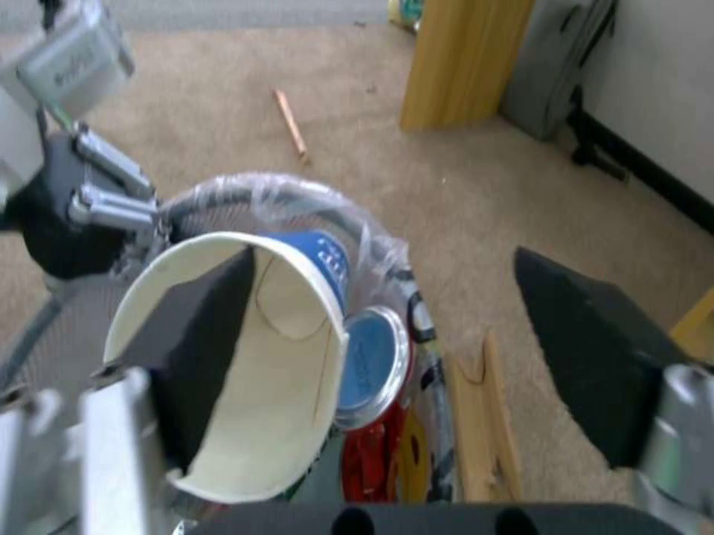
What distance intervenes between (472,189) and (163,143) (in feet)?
2.302

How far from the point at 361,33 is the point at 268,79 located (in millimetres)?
492

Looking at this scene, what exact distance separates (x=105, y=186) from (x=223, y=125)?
72.0cm

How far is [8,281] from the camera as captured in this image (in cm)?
52.1

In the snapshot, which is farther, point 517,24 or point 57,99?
point 517,24

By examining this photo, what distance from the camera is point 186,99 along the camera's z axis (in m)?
0.871

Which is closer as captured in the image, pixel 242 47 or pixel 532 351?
pixel 532 351

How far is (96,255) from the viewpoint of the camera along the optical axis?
170 mm

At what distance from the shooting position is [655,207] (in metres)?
0.986

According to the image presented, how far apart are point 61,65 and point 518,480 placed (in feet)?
1.620

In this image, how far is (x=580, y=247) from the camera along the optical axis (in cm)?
81.9

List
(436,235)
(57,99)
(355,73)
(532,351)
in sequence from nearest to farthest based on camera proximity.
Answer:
(57,99), (532,351), (436,235), (355,73)

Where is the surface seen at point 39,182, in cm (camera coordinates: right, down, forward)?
(-13.8, -2.7, 15.4)

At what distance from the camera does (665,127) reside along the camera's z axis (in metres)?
0.991

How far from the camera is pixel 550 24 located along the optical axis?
1023 mm

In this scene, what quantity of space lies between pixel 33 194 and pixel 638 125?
4.386 feet

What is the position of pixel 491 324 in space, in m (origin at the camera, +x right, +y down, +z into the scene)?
(0.238, 0.077, 0.641)

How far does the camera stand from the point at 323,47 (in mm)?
1197

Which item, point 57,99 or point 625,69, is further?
point 625,69

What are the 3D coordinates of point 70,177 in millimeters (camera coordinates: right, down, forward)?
(-132, -31, 163)

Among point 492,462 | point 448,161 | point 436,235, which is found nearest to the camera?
point 492,462

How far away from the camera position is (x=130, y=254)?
7.26 inches

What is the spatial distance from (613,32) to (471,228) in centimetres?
72.5
